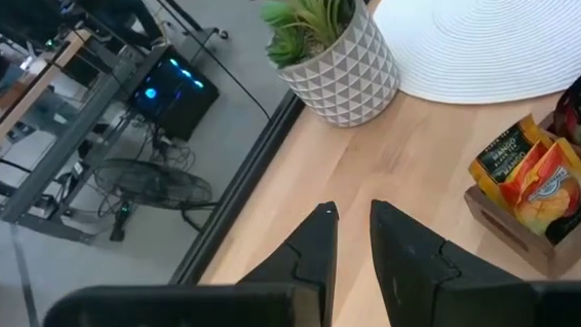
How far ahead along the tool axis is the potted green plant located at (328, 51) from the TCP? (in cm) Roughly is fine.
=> roughly 26 cm
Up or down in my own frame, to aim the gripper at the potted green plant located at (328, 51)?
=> up
